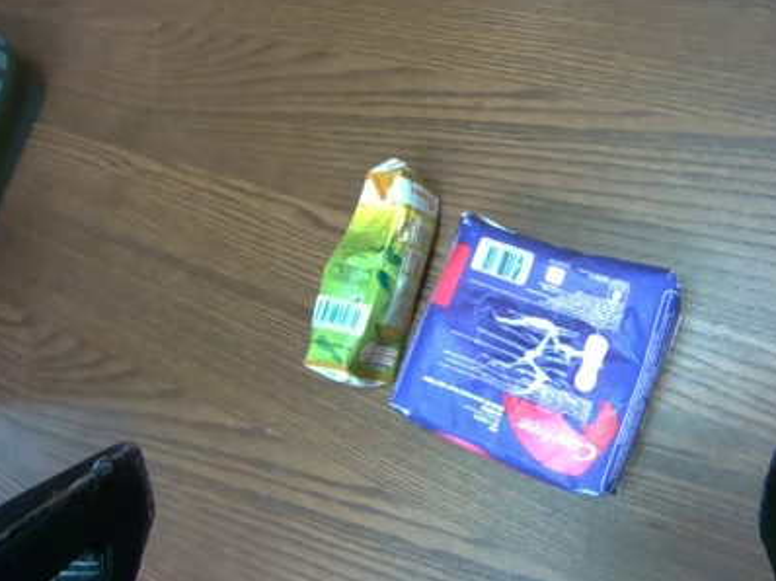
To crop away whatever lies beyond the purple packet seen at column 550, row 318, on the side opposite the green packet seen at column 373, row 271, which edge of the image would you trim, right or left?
Right
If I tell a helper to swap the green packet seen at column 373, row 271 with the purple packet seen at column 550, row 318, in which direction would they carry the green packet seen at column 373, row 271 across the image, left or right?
Right
